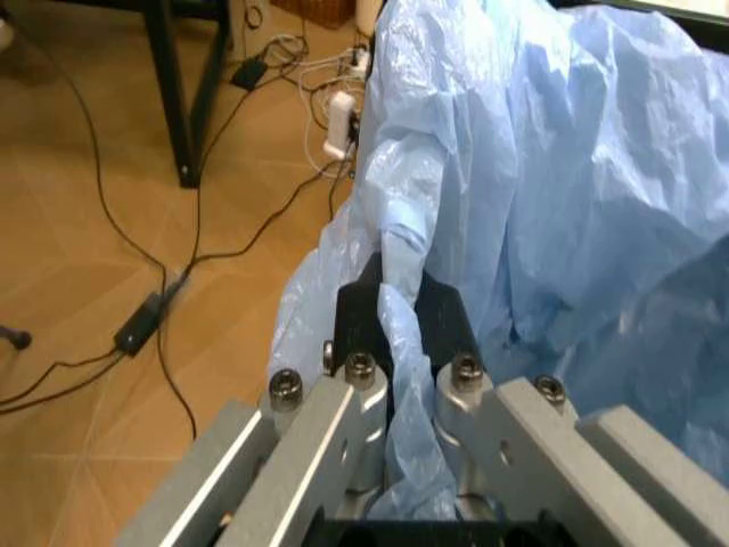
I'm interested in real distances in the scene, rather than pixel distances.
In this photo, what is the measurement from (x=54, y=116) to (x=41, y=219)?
39.5 centimetres

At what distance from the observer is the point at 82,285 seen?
96.5 cm

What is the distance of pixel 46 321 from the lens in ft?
2.967

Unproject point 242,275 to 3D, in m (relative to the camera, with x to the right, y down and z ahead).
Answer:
(-0.346, -0.003, 1.048)

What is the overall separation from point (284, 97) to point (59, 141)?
0.778m

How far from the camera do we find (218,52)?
58.06 inches

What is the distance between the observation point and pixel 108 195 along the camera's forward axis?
112.8cm

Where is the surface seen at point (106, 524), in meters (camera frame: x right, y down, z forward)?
(-0.507, 0.366, 0.719)

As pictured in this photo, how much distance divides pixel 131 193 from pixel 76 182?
0.168 m

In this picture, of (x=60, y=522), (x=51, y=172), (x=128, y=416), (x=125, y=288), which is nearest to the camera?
(x=60, y=522)

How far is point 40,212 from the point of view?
106.1 cm

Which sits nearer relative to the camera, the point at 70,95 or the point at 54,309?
the point at 54,309

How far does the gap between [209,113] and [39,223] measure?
57.9 cm

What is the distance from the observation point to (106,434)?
799mm

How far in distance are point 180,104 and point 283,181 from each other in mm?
356

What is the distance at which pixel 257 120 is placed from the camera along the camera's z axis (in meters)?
1.411

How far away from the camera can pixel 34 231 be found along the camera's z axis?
102.6cm

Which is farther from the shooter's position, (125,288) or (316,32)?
(316,32)

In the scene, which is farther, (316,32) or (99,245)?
(316,32)

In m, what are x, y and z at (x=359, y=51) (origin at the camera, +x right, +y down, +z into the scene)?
(-0.018, -0.758, 1.653)

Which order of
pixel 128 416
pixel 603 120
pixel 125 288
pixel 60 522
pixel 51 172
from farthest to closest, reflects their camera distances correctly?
1. pixel 51 172
2. pixel 125 288
3. pixel 128 416
4. pixel 60 522
5. pixel 603 120

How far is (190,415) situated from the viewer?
84.2 cm

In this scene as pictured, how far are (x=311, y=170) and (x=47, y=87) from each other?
1012 mm
